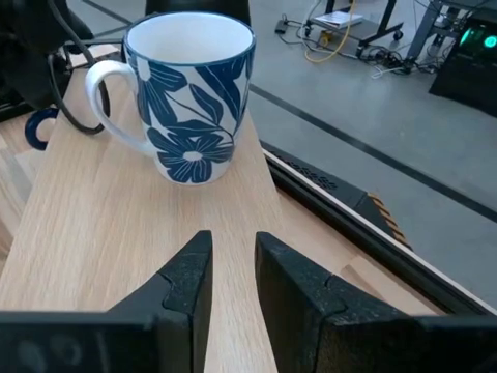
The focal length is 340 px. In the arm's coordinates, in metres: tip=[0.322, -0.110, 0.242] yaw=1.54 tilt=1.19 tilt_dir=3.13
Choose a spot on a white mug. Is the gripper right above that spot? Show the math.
White mug: pixel (185, 72)
Going straight down, the gripper lands at: (227, 345)
Offset right in the picture ≈ -0.017 m
Offset up in the picture ≈ 0.107 m
Picture right, in the arm's axes = (cos(yaw), sin(yaw)) = (cos(1.54), sin(1.54)) = (0.031, 1.000)
Picture up, in the arm's axes = (-sin(yaw), cos(yaw)) = (-1.000, 0.031)
Move = offset right · picture right + offset up · picture up = -0.017 · (0.031, 1.000) + 0.107 · (-1.000, 0.031) = (-0.108, -0.014) m
Goal = tip + move = (0.322, -0.110) + (-0.108, -0.014) = (0.214, -0.124) m
Distance to move = √((-0.108)² + (-0.014)²) = 0.109 m
Lined up (within 0.02 m)? 0.109 ≥ 0.02, so no
